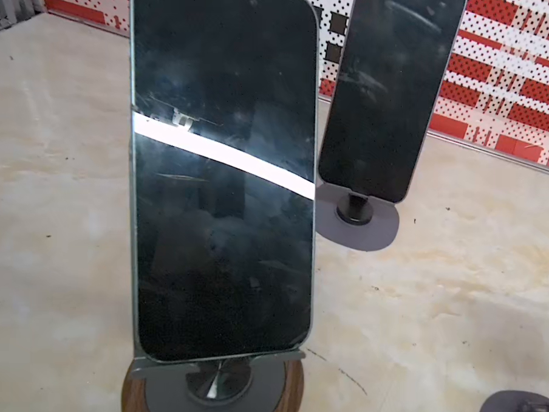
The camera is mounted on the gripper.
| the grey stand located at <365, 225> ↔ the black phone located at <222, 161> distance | 20.2 cm |
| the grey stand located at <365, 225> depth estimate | 35.7 cm |
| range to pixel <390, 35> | 27.6 cm |
